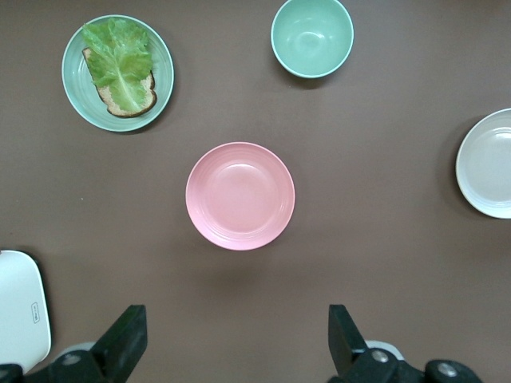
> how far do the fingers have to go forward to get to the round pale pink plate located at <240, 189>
16.5 in
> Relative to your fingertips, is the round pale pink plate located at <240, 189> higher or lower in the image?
higher
